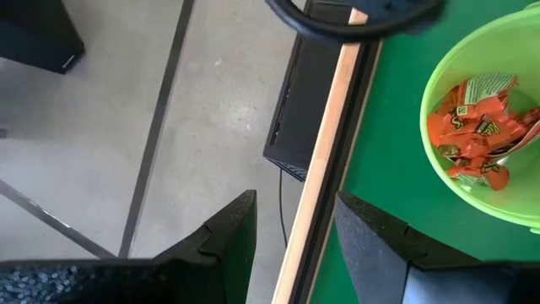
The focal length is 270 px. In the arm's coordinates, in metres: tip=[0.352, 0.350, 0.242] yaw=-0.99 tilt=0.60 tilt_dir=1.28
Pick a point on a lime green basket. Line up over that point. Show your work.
Lime green basket: pixel (499, 49)
Spot straight below the gripper: (361, 188)
Offset right in the picture ≈ 0.118 m
Offset up in the picture ≈ 0.112 m
Picture right, in the arm's axes = (cos(yaw), sin(yaw)) = (cos(-0.99), sin(-0.99)) = (0.549, -0.836)
Picture up, in the arm's axes = (-sin(yaw), cos(yaw)) = (0.836, 0.549)
Move = offset right · picture right + offset up · picture up = 0.118 · (0.549, -0.836) + 0.112 · (0.836, 0.549) = (0.158, -0.037) m
Goal = tip + move = (0.352, 0.350) + (0.158, -0.037) = (0.510, 0.313) m
Length of the move = √(0.158² + (-0.037)²) = 0.162 m
Lined up before moving (within 0.02 m)? 0.162 ≥ 0.02, so no
